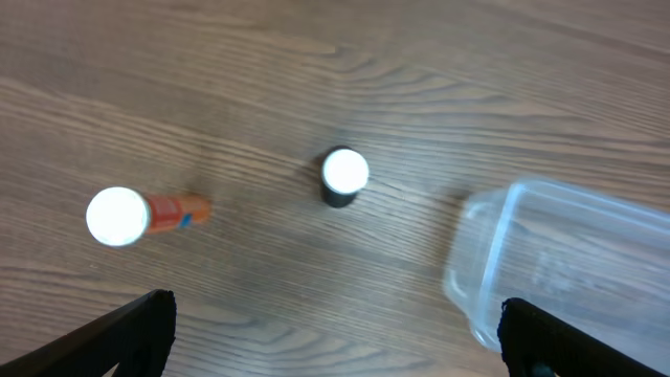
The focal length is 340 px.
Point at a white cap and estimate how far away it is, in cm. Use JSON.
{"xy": [117, 213], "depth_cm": 19.6}
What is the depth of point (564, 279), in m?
0.349
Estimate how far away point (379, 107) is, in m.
0.345
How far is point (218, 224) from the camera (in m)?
0.332
